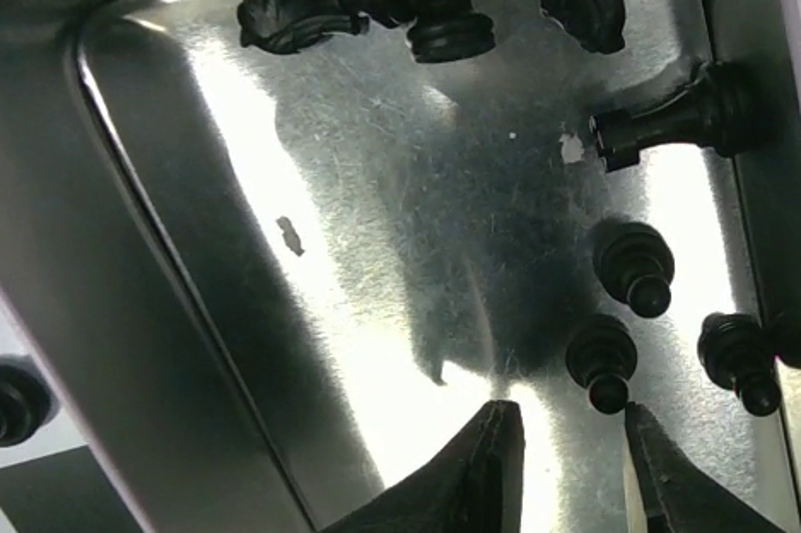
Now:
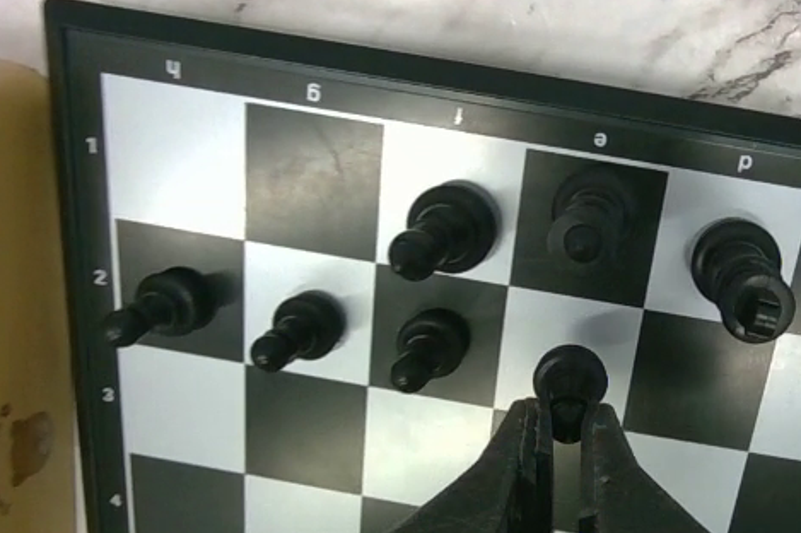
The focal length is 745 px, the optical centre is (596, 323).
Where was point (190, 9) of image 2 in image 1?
out of view
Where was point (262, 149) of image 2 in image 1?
out of view
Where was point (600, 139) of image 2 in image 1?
out of view
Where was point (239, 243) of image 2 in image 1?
out of view
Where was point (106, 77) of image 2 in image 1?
out of view
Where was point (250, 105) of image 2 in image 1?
out of view
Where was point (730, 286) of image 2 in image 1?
moved
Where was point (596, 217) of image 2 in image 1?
moved
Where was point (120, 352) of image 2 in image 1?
out of view
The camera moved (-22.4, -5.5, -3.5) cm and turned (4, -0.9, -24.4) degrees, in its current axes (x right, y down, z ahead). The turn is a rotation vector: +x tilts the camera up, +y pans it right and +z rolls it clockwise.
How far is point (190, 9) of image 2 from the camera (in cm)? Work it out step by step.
Match in image 1: out of view, so can't triangulate
Depth by eye ≈ 17.3 cm
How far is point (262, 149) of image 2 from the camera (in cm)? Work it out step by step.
Match in image 1: out of view, so can't triangulate
Depth by eye ≈ 16.6 cm
